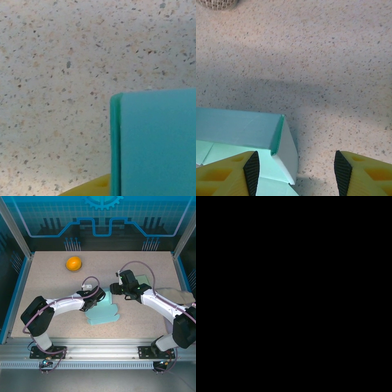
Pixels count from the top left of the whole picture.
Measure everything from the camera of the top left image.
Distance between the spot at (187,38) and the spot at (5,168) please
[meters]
0.164m.

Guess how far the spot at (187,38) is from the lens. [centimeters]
15.3cm.

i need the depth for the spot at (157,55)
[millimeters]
155mm.

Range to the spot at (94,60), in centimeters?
16.5cm.

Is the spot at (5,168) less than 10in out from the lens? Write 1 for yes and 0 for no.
1

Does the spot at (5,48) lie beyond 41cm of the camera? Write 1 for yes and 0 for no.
0

